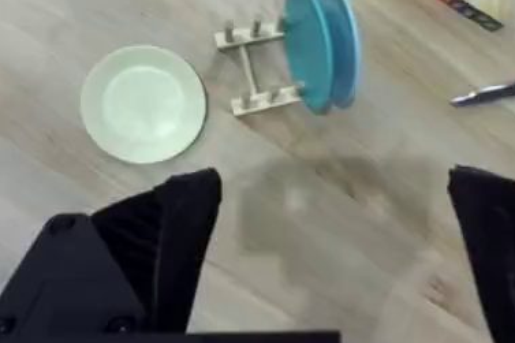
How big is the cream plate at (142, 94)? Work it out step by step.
Actual span: about 11.5 cm
Edges: (81, 104), (205, 104)
Span in the image = 205 - 81 = 124 px
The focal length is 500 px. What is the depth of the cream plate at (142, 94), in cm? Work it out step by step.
Distance = focal length * actual span / span in the image = 500 * 11.5 / 124 = 46.4 cm
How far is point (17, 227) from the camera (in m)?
0.465
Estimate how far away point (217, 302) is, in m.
0.496
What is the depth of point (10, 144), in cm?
46.7
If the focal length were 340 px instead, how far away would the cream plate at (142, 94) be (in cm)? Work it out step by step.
Distance = focal length * actual span / span in the image = 340 * 11.5 / 124 = 31.5 cm
